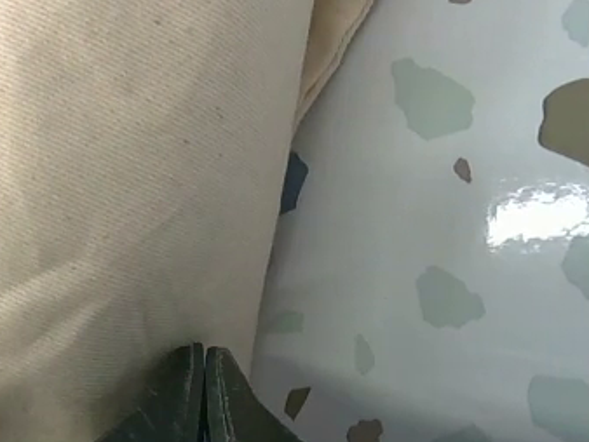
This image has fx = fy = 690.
distance from the cloth at (58, 115) to the surface at (107, 357):
4.1 cm
lens-to-surface at (324, 37) distance:
15.5 cm
spatial distance the surface at (553, 317) to the surface at (255, 235):
5.6 cm
camera proximity the surface at (157, 418) vs the surface at (553, 317):
the surface at (157, 418)
more distant of the surface at (42, 140) / the surface at (572, 341):
the surface at (572, 341)
the cloth at (58, 115) vs the surface at (255, 235) nearer:
the cloth at (58, 115)
estimated depth of the surface at (107, 357):
11.4 cm
